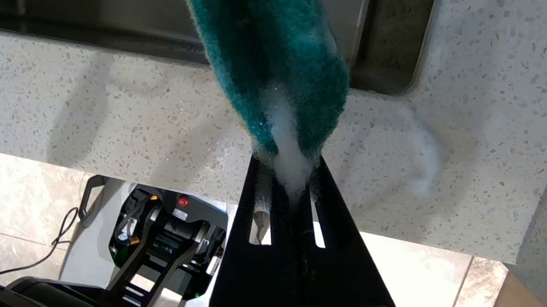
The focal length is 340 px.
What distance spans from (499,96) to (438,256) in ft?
3.52

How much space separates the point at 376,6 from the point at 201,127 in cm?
27.4

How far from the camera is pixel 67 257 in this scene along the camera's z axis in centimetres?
105.1

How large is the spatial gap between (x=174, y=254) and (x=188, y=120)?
2.768 ft

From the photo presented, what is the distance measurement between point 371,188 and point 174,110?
159 millimetres

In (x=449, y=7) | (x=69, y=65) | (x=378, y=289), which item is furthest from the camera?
(x=69, y=65)

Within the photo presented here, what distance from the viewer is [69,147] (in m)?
0.27

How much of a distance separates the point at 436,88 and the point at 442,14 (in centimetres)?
4.7

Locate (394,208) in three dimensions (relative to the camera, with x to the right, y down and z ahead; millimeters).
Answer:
(90, 41, 258)

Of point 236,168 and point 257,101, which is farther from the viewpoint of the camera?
point 236,168

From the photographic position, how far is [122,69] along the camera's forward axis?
25.1 centimetres

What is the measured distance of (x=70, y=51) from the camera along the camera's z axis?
0.25m

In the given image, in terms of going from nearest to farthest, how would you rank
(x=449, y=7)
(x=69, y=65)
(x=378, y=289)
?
(x=378, y=289)
(x=449, y=7)
(x=69, y=65)

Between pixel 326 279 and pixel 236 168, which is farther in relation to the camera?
pixel 236 168

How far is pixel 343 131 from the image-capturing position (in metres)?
0.25

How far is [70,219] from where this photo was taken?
41.27 inches

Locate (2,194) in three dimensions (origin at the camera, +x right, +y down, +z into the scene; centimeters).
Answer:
(-113.1, 17.3, 133.1)

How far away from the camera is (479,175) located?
0.24 metres

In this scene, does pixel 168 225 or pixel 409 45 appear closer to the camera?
pixel 409 45

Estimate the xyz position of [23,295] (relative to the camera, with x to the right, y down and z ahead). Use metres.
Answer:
(-0.329, 0.187, 0.420)

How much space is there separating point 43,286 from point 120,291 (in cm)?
41.9

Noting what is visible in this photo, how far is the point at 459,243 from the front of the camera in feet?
0.84

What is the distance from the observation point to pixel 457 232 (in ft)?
0.84
